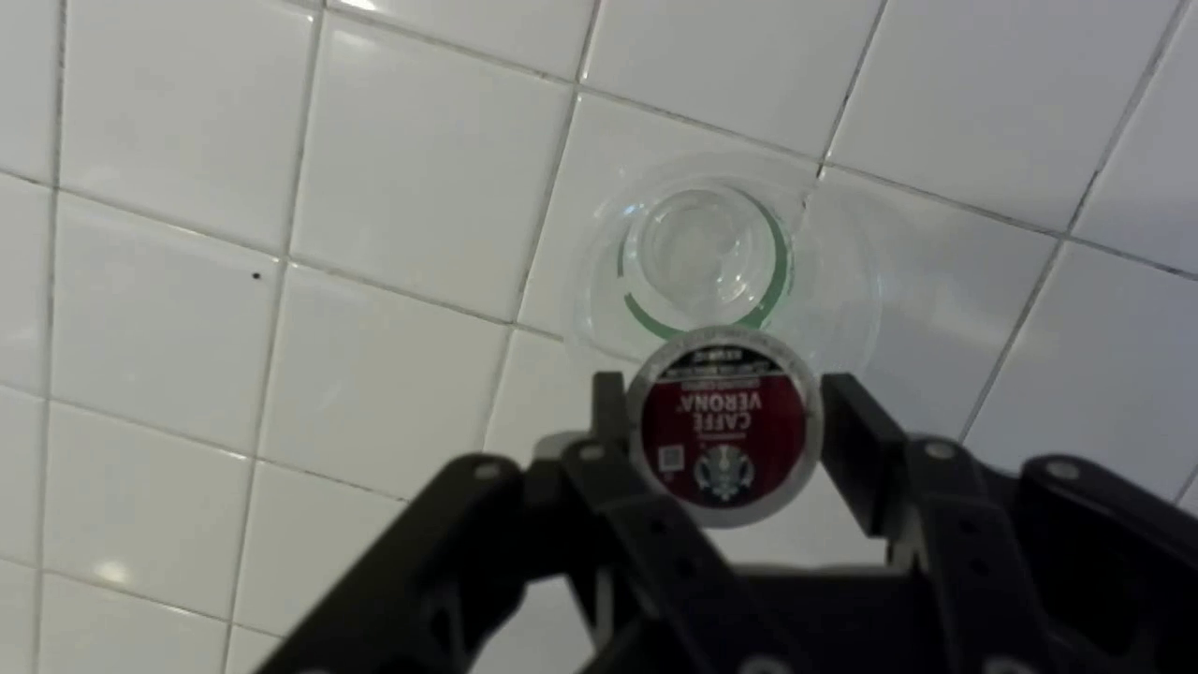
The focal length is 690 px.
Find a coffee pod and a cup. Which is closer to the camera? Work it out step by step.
Coffee pod: at (723, 426), depth: about 17.2 cm
Cup: at (707, 247), depth: about 31.4 cm
Comparison: 17.2 < 31.4
Closer: coffee pod
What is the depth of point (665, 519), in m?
0.10
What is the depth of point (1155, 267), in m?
0.31
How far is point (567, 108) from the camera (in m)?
0.30
